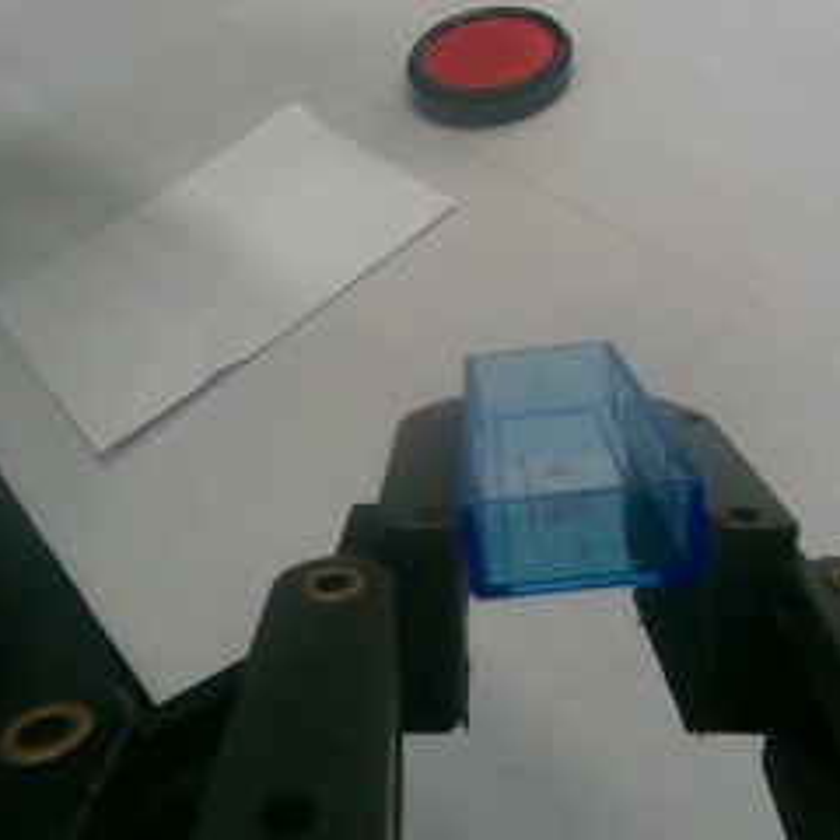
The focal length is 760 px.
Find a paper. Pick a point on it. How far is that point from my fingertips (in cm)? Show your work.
Where the fingertips would meet: at (541, 463), depth ≈ 11.2 cm
Paper: at (187, 288), depth ≈ 27.2 cm
Forward = object depth - fingertip depth = 27.2 - 11.2 = 16.0 cm
Right of the fingertips ≈ -11.4 cm
Down from the fingertips ≈ -5.3 cm
Total distance = √(forward² + right² + down²) = √(16.0² + (-11.4)² + (-5.3)²) = 20.3 cm
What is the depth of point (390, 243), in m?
0.272
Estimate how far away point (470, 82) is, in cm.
30.2
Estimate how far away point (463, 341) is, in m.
0.241
